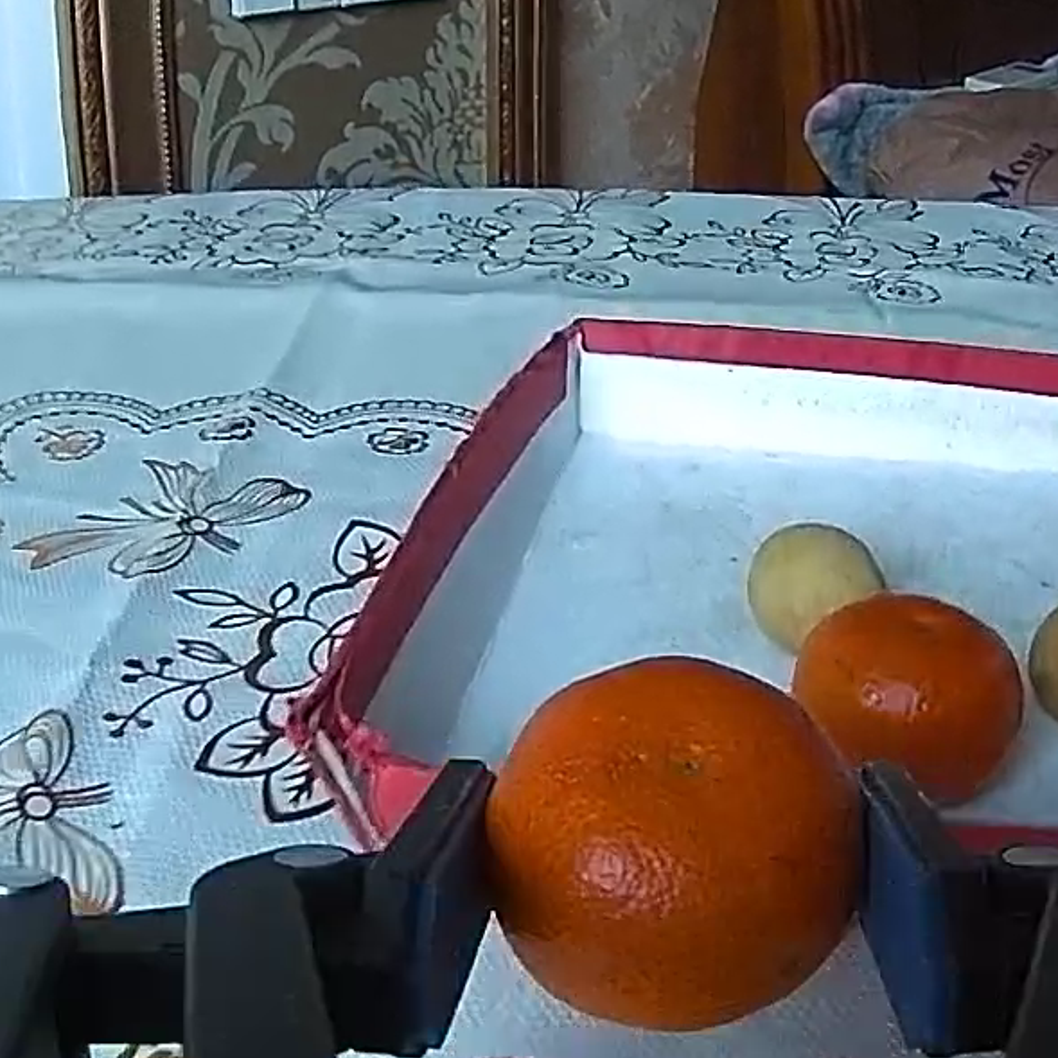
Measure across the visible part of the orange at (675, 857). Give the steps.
True span: about 4.0 cm
Edges: (653, 657), (695, 1028)
Apparent span = sqrt((695 - 653)^2 + (1028 - 657)^2) = 373 px
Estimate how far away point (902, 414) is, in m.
0.38
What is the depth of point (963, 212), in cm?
64.5
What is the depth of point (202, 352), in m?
0.45
